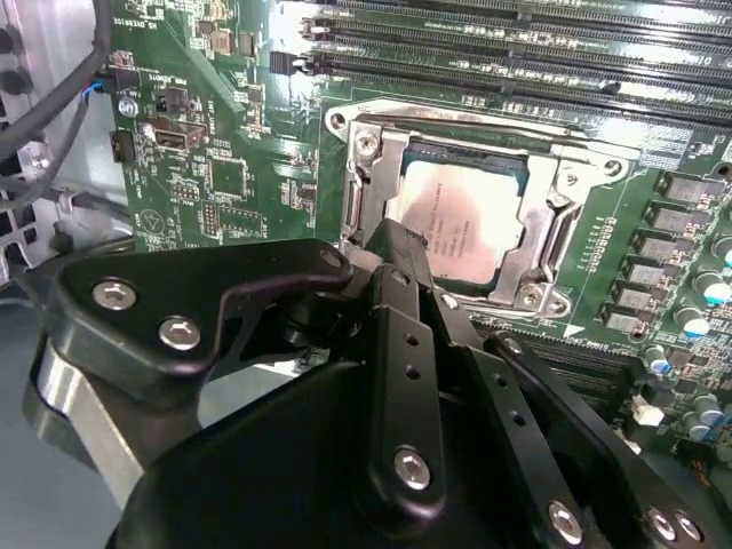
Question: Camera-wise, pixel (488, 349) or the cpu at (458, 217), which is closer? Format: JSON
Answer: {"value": "pixel (488, 349)"}

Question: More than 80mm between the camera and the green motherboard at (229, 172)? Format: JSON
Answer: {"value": true}

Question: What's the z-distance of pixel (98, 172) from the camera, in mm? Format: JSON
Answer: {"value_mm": 219}

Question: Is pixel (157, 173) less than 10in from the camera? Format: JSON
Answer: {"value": true}

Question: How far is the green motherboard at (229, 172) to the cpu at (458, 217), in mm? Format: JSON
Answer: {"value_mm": 94}

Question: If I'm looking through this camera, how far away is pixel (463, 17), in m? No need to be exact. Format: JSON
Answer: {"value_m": 0.14}

